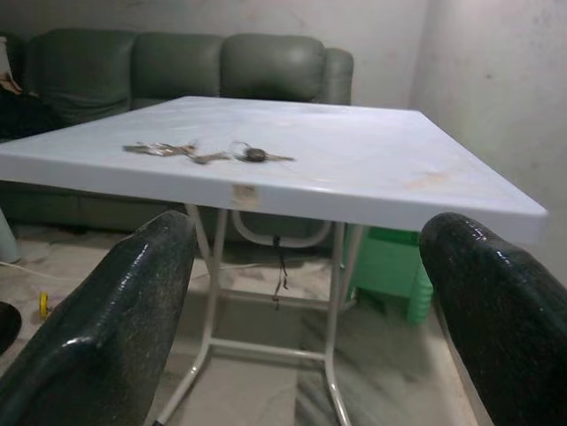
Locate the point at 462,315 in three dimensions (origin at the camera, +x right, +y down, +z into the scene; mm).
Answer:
(41, 24, 82)

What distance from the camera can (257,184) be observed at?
45.8 cm

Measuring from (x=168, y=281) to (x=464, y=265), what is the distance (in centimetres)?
6.5

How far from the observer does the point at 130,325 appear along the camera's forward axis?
0.203ft

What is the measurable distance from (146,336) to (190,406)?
40.77 inches

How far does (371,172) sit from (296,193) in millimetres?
141

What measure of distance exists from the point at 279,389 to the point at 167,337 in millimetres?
1042

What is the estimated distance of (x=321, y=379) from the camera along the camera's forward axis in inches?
40.95

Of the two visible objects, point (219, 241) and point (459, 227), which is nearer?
point (459, 227)

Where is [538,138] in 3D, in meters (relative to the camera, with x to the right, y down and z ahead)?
(0.602, -0.161, 0.844)

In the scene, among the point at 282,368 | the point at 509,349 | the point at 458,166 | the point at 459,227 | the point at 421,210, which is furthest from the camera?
the point at 282,368

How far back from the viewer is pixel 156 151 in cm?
56.7

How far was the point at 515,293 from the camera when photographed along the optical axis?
65 millimetres

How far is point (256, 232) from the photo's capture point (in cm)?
100.5

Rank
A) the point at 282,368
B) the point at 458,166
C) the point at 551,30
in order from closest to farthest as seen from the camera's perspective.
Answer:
the point at 458,166 → the point at 551,30 → the point at 282,368

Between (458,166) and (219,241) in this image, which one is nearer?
(458,166)

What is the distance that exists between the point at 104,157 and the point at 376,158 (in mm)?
420

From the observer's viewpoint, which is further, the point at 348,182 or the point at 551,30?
the point at 551,30

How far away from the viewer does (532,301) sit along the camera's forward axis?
0.062 metres

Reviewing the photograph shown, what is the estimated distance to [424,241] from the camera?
0.101m

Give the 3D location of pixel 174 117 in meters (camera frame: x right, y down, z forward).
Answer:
(-0.248, -0.210, 0.843)

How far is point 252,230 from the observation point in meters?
1.008
